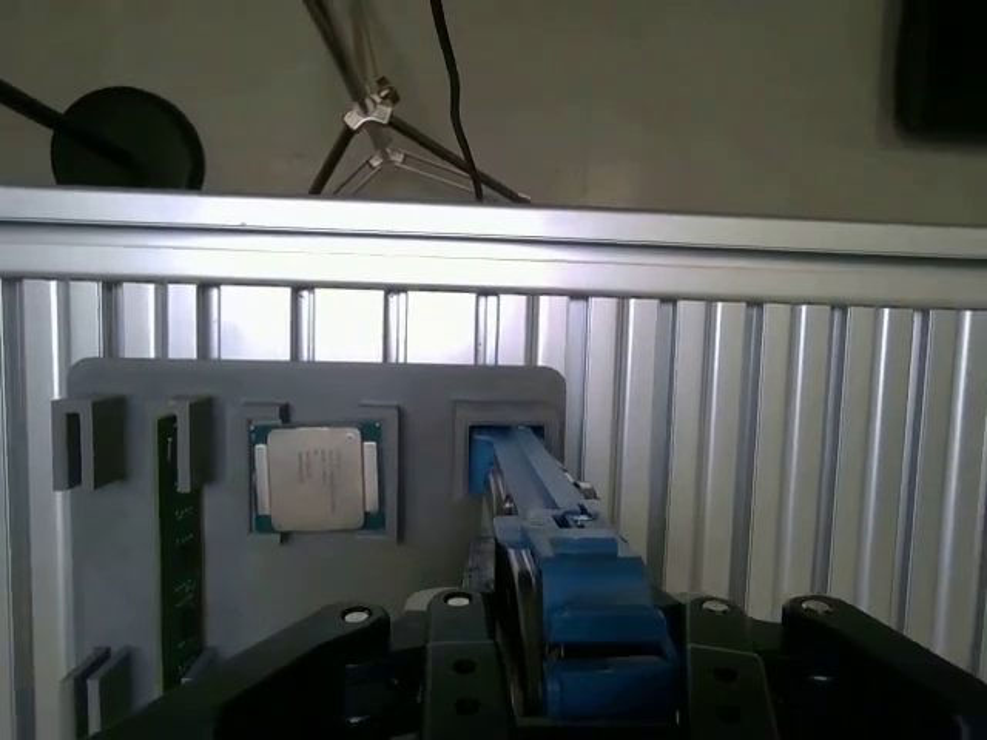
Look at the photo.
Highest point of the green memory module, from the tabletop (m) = 0.028
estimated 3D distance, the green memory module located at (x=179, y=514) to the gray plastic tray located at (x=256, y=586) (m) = 0.046
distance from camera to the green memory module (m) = 0.242
